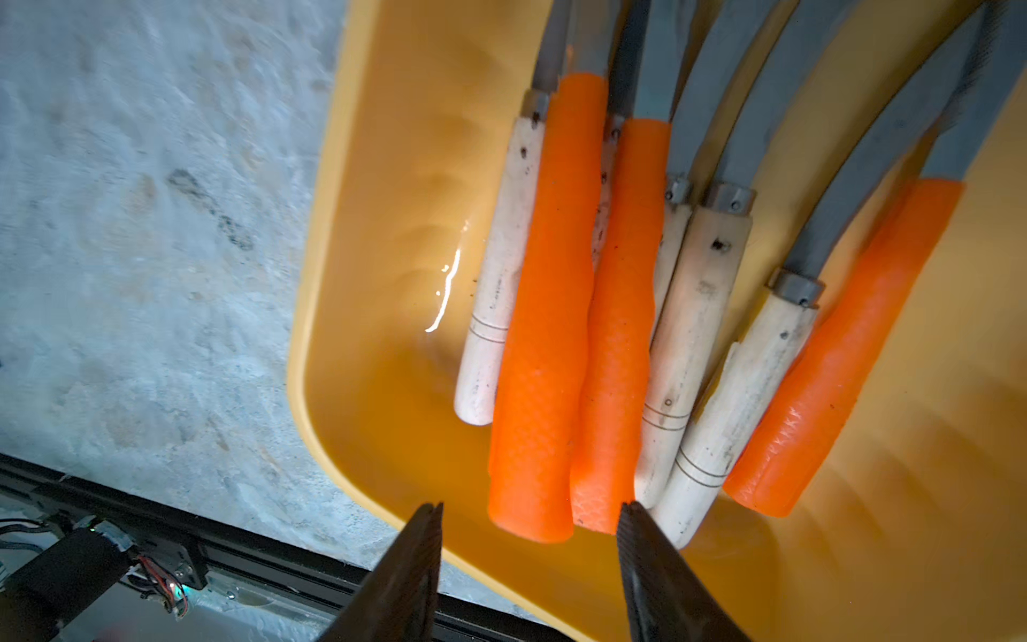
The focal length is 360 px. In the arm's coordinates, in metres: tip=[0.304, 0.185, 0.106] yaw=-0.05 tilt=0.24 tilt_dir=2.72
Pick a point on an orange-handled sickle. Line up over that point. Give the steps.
Orange-handled sickle: at (607, 444)
Spot straight below the gripper: (546, 436)
Gap right in the image ≈ 0.022 m
Gap up in the image ≈ -0.012 m
Image right, in the arm's axes = (cos(yaw), sin(yaw)) = (cos(-0.05), sin(-0.05)) = (0.999, -0.050)
Image up, in the arm's axes = (-sin(yaw), cos(yaw)) = (0.050, 0.999)
Move = gap right * image right + gap up * image up = 0.022 * (0.999, -0.050) + (-0.012) * (0.050, 0.999) = (0.021, -0.013) m
Target = tip + move = (0.304, 0.185) + (0.021, -0.013) = (0.325, 0.172) m
Length of the move = sqrt(0.021^2 + (-0.013)^2) = 0.025 m
Lined up already (within 0.02 m)? 0.025 >= 0.02, so no
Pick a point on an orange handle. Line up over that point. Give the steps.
Orange handle: at (818, 393)
Spot straight below the gripper: (546, 436)
Gap right in the image ≈ 0.105 m
Gap up in the image ≈ 0.001 m
Image right, in the arm's axes = (cos(yaw), sin(yaw)) = (cos(-0.05), sin(-0.05)) = (0.999, -0.050)
Image up, in the arm's axes = (-sin(yaw), cos(yaw)) = (0.050, 0.999)
Move = gap right * image right + gap up * image up = 0.105 * (0.999, -0.050) + 0.001 * (0.050, 0.999) = (0.105, -0.004) m
Target = tip + move = (0.304, 0.185) + (0.105, -0.004) = (0.409, 0.181) m
Length of the move = sqrt(0.105^2 + (-0.004)^2) = 0.105 m
Lined up already (within 0.02 m)? 0.105 >= 0.02, so no
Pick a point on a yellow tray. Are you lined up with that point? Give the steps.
Yellow tray: at (896, 558)
Spot straight below the gripper: (546, 436)
Gap right in the image ≈ 0.139 m
Gap up in the image ≈ -0.054 m
Image right, in the arm's axes = (cos(yaw), sin(yaw)) = (cos(-0.05), sin(-0.05)) = (0.999, -0.050)
Image up, in the arm's axes = (-sin(yaw), cos(yaw)) = (0.050, 0.999)
Move = gap right * image right + gap up * image up = 0.139 * (0.999, -0.050) + (-0.054) * (0.050, 0.999) = (0.136, -0.061) m
Target = tip + move = (0.304, 0.185) + (0.136, -0.061) = (0.440, 0.124) m
Length of the move = sqrt(0.136^2 + (-0.061)^2) = 0.149 m
Lined up (within 0.02 m)? 0.149 >= 0.02, so no
